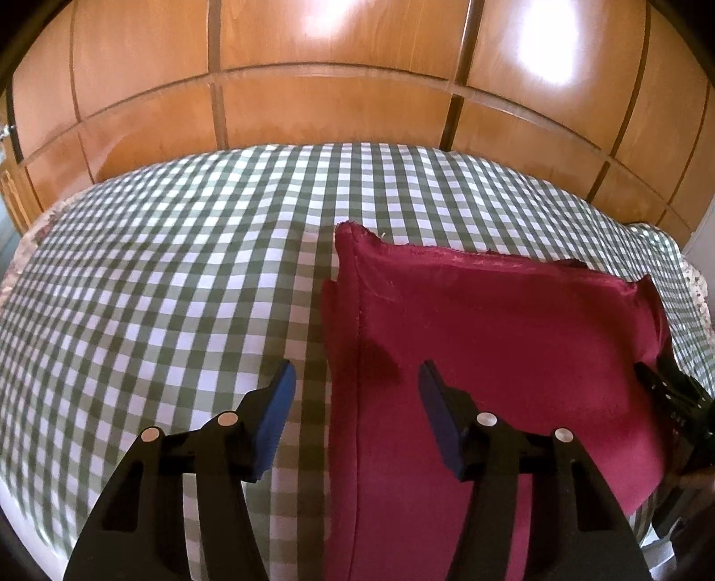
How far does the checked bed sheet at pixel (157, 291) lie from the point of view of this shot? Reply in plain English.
Its depth is about 20.5 centimeters.
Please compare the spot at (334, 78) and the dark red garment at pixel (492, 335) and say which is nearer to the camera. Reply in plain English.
the dark red garment at pixel (492, 335)
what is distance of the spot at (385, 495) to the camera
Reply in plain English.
It's 10.4 centimeters away.
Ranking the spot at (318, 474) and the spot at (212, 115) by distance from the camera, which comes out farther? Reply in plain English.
Looks like the spot at (212, 115).
